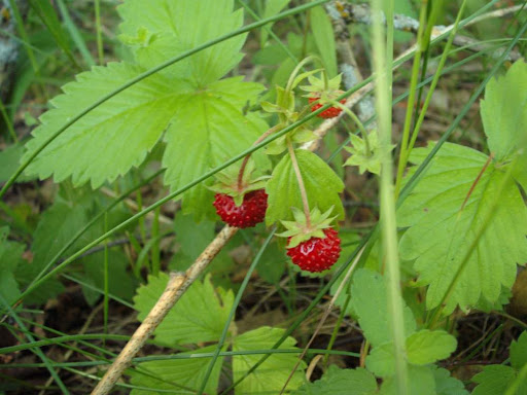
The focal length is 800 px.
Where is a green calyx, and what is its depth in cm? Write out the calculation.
Position in the image: (306, 228)
Edge pixels: (279, 236), (336, 217)
Size in pixels = √((336 − 279)² + (236 − 217)²) = 60 px
Real size ≈ 1.3 cm
Distance = focal length × real size / size in pixels = 800 × 1.3 / 60 = 17.3 cm
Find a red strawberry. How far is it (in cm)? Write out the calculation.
Position in the image: (243, 210)
Edge pixels: (216, 210), (267, 207)
Size in pixels = √((267 − 216)² + (210 − 207)²) = 51 px
Real size ≈ 1.2 cm
Distance = focal length × real size / size in pixels = 800 × 1.2 / 51 = 18.8 cm
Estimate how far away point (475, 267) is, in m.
0.185
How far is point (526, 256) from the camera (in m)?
0.184
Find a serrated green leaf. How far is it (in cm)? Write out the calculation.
Position in the image: (103, 124)
Edge pixels: (27, 172), (177, 81)
Size in pixels = √((177 − 27)² + (172 − 81)²) = 175 px
Real size ≈ 4.5 cm
Distance = focal length × real size / size in pixels = 800 × 4.5 / 175 = 20.6 cm
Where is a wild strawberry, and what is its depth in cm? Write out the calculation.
Position in the image: (241, 195)
Edge pixels: (237, 167), (244, 226)
Size in pixels = √((244 − 237)² + (226 − 167)²) = 59 px
Real size ≈ 1.4 cm
Distance = focal length × real size / size in pixels = 800 × 1.4 / 59 = 19.0 cm
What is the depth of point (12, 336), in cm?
24.8
